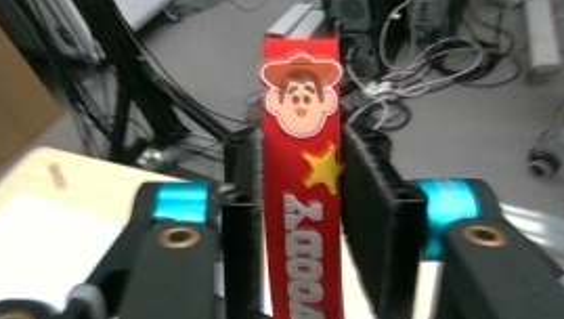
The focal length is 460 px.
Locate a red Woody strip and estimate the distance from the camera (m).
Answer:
[305,252], 0.097 m

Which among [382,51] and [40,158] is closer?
[40,158]

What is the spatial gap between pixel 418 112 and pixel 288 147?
1.336 meters

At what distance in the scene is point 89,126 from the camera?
127.6cm

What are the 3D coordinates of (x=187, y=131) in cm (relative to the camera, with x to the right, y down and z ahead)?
(-31.7, -9.5, 151.0)

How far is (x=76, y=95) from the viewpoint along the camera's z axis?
1.155m

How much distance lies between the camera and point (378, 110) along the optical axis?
1.402 metres

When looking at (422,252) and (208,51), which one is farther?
(208,51)

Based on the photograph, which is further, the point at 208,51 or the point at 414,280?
the point at 208,51

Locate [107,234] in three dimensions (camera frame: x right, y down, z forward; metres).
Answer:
(-0.181, 0.077, 0.465)

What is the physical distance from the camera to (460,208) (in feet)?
0.255

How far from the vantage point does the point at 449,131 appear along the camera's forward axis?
50.27 inches

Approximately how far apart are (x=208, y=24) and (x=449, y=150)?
4.435 ft

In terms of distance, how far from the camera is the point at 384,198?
75 millimetres

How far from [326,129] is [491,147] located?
1.229 meters

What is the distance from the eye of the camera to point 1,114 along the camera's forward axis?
1674mm

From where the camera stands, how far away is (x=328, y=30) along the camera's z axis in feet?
4.895
